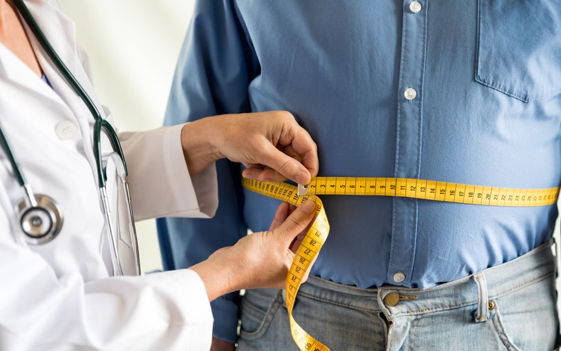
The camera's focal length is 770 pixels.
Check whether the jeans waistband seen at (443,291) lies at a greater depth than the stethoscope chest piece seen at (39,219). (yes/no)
yes
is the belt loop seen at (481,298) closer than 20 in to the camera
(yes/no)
no
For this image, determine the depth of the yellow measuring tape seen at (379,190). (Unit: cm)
78.4 cm
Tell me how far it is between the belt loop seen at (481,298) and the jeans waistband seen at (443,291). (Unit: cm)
4.0 cm
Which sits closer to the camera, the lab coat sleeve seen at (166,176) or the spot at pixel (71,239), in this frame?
the spot at pixel (71,239)
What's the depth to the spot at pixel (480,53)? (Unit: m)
0.772 m
